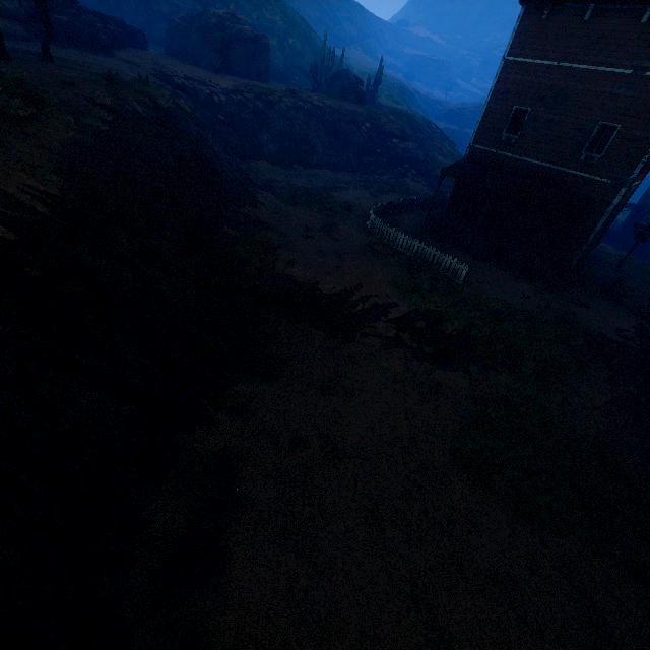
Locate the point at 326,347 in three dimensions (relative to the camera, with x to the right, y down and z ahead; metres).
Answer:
(0.06, 0.94, 13.38)

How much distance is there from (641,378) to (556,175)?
10.5 metres

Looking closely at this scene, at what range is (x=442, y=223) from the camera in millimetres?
20078

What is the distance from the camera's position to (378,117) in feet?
118

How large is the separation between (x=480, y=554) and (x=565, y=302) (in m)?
12.8

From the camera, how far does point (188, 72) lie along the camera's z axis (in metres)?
28.0

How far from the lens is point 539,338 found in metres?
14.4

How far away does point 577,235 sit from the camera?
16922 mm

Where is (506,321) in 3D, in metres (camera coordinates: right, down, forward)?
(8.26, -0.16, 14.81)

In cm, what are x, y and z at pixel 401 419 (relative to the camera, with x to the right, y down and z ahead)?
(262, 324, 1109)

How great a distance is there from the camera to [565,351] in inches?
555

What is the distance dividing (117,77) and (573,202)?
22968 mm

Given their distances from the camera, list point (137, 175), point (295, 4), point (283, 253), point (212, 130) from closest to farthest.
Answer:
1. point (137, 175)
2. point (283, 253)
3. point (212, 130)
4. point (295, 4)

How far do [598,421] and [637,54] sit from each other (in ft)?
50.4

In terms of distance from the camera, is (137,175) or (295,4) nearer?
(137,175)

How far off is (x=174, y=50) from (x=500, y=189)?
4040 centimetres

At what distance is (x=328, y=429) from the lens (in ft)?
33.8

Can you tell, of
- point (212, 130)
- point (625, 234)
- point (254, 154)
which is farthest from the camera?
point (625, 234)

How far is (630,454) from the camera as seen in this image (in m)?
11.7

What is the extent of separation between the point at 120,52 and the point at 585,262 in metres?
36.6

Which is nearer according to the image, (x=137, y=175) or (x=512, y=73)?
(x=137, y=175)

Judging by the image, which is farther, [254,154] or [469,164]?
[254,154]

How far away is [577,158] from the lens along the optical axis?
16.0 metres
